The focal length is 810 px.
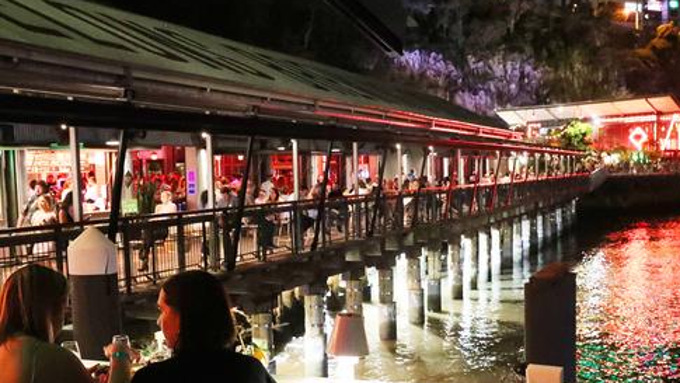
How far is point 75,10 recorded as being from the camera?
55.4 ft

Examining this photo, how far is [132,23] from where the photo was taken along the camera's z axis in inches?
757

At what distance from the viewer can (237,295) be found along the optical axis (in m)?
13.8

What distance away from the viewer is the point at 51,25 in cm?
1341

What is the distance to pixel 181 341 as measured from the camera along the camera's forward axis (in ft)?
9.57

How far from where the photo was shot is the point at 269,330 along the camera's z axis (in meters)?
11.6

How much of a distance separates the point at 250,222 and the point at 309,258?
1500 mm

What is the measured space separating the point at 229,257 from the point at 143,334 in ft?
7.72

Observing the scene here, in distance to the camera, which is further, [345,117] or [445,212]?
[445,212]

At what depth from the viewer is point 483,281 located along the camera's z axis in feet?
103

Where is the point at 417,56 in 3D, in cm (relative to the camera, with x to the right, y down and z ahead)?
(640, -1117, 6733)

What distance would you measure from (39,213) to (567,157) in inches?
1840

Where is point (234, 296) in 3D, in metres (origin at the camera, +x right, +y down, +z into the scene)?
(-1.78, 1.78, 13.76)

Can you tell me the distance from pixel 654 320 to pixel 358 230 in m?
10.0

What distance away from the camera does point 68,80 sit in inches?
509

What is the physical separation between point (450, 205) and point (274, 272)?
11.9 m

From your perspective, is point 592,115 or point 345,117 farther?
point 592,115

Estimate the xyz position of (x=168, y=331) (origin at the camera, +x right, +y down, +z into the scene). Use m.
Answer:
(-0.63, 0.52, 3.01)

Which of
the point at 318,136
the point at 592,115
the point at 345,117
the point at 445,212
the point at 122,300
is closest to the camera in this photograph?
the point at 318,136

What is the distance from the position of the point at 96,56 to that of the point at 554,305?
8036 mm

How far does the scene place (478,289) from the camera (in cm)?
2959

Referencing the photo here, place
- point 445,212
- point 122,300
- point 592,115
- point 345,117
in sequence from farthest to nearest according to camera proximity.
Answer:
point 592,115
point 445,212
point 345,117
point 122,300

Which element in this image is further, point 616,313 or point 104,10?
point 616,313
